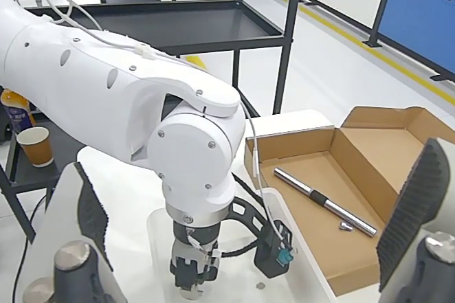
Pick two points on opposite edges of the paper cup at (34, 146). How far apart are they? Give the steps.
Physical size ≈ 9.5 cm
Edges: (31, 127), (37, 166)
Size in pixels = √((37 − 31)² + (166 − 127)²) = 39 px
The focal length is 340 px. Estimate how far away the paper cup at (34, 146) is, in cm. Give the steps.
Distance from the camera = focal length × physical size ÷ size in pixels = 340 × 9.5 ÷ 39 = 82.8 cm
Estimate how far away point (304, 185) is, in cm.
61.4
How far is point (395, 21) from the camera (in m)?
2.391
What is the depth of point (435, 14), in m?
2.116
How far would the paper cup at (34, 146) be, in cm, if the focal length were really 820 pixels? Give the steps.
Distance from the camera = focal length × physical size ÷ size in pixels = 820 × 9.5 ÷ 39 = 199.7 cm
